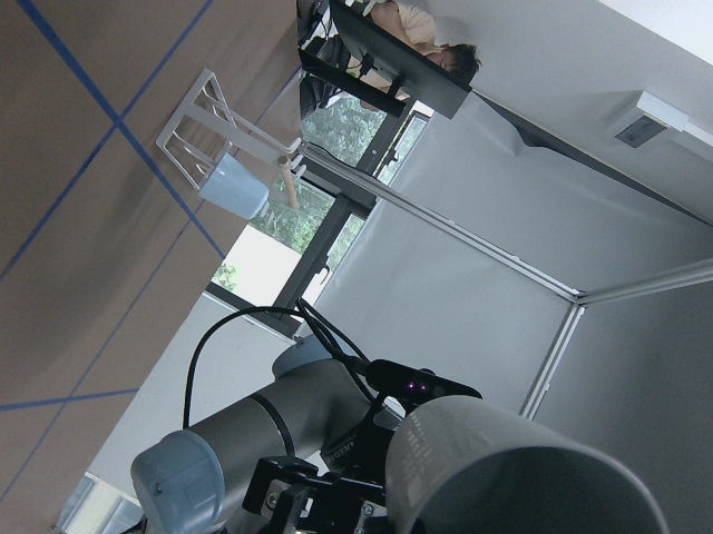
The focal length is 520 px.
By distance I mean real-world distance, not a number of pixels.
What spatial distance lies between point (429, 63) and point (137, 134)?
55.9cm

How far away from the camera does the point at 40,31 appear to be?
0.44 m

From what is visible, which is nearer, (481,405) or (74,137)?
(481,405)

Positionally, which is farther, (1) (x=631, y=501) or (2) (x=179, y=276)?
(2) (x=179, y=276)

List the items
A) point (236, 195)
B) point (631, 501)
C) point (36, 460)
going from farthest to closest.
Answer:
point (36, 460) → point (236, 195) → point (631, 501)

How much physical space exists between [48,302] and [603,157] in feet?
9.67

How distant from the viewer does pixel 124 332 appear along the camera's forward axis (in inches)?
38.94

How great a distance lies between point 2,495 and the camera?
86.9 centimetres

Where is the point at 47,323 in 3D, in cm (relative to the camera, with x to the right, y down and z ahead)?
(-42.4, 7.3, 70.7)

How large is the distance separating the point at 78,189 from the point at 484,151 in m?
2.66

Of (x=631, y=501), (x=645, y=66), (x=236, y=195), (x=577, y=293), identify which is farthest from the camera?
(x=645, y=66)

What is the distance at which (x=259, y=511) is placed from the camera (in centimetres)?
28.9

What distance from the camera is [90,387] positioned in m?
0.98

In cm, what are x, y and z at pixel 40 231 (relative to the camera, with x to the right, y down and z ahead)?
(-35.8, -4.3, 58.6)

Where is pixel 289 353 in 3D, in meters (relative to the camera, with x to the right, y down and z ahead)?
(-0.074, 0.091, 0.566)

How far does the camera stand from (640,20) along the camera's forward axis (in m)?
2.03

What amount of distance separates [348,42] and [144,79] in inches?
26.42

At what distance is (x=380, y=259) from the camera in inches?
108.86

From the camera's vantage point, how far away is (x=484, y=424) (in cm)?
17.5

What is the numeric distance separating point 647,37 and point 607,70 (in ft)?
0.88

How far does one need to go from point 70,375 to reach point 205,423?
505 mm

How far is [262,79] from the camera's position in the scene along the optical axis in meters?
0.95

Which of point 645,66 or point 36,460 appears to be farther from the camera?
point 645,66
